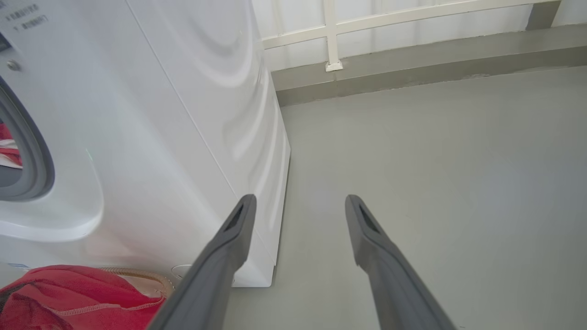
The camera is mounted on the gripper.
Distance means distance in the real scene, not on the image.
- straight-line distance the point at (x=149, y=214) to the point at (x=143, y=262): 16 centimetres
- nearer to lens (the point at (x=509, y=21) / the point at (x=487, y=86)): the point at (x=487, y=86)
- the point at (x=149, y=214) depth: 25 centimetres
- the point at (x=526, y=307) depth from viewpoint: 31 centimetres
